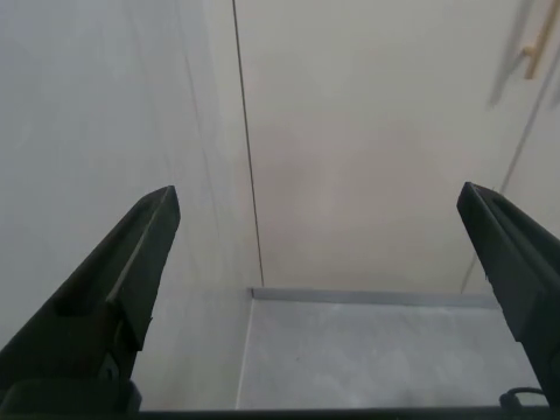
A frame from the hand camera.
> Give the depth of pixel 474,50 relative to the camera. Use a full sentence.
The depth of pixel 474,50 is 45.6 centimeters.
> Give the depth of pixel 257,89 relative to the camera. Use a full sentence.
The depth of pixel 257,89 is 50.4 centimeters.
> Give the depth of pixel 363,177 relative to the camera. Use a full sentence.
The depth of pixel 363,177 is 58.2 centimeters.
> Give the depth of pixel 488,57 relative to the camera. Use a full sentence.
The depth of pixel 488,57 is 46.0 centimeters.
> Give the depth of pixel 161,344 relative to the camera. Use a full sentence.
The depth of pixel 161,344 is 33.1 centimeters.
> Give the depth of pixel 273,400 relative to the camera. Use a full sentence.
The depth of pixel 273,400 is 67.6 centimeters.
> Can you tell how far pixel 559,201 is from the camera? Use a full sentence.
Looking through the camera, pixel 559,201 is about 58.6 centimeters away.
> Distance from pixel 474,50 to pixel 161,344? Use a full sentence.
The 3D distance between pixel 161,344 and pixel 474,50 comes to 48.2 centimeters.
